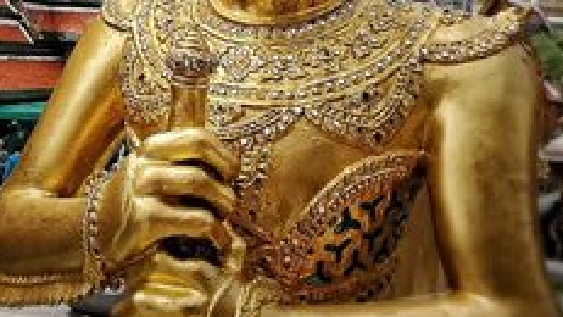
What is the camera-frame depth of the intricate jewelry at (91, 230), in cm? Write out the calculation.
Edge pixels: (96, 172), (93, 291)
Physical size across the line of sight ≈ 11.8 cm
Size in the image = √((96 - 93)² + (291 - 172)²) = 119 px
Focal length ≈ 1140 px
Distance = focal length × physical size / size in the image = 1140 × 11.8 / 119 = 113.0 cm
